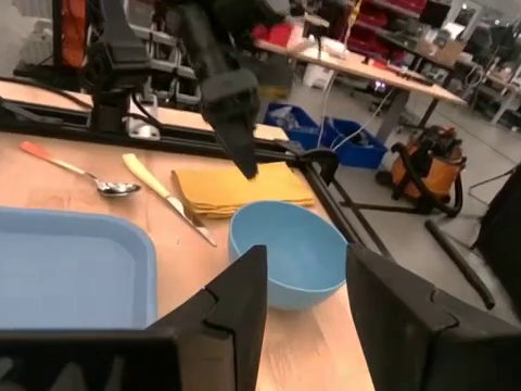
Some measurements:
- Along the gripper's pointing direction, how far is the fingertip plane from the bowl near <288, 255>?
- about 30.2 cm
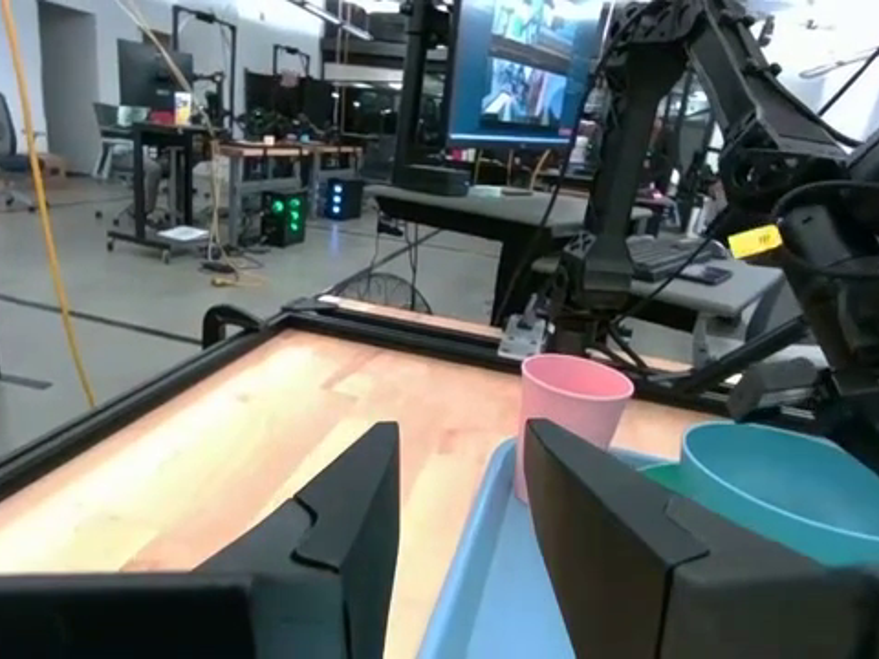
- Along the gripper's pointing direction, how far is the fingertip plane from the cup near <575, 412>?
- about 27.9 cm
